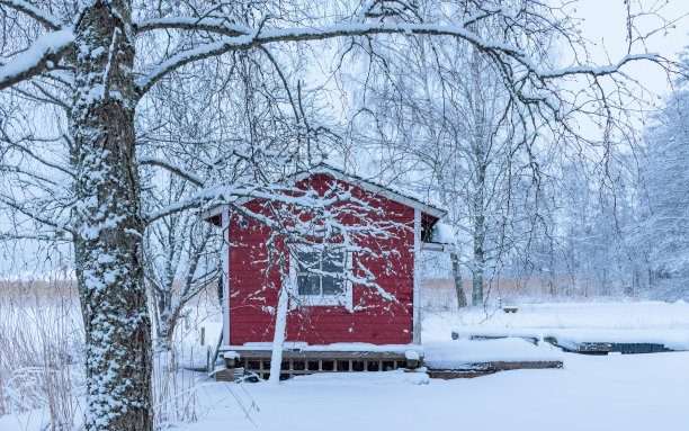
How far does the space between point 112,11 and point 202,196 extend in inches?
44.5

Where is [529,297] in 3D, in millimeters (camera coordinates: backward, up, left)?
(-24344, -4070, -9172)

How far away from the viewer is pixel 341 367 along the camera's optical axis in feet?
31.1

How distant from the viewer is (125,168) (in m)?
2.75

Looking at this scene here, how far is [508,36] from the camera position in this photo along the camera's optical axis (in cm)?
350

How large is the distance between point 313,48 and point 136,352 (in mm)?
2834

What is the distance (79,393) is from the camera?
5.92 meters

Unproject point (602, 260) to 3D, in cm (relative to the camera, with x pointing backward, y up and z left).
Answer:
(-3638, -333, -1912)

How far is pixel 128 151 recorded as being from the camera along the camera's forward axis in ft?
9.20

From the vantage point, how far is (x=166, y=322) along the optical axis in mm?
10367

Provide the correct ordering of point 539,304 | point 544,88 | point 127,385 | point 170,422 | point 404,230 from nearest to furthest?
point 127,385
point 544,88
point 170,422
point 404,230
point 539,304

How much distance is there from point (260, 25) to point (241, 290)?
260 inches

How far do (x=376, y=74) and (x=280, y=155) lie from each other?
1.01 meters

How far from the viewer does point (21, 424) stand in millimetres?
4965

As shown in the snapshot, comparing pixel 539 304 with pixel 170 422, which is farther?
pixel 539 304

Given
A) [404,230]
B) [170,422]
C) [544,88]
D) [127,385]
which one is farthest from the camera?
[404,230]

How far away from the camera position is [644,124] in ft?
9.37

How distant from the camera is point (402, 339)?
8977 millimetres

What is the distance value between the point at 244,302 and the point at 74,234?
6160 mm

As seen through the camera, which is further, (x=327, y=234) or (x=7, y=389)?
(x=7, y=389)

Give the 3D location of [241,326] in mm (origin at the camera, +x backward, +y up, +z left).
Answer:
(-8891, -2016, 1863)

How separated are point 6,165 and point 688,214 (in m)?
24.5

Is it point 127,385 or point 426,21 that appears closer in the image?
point 127,385
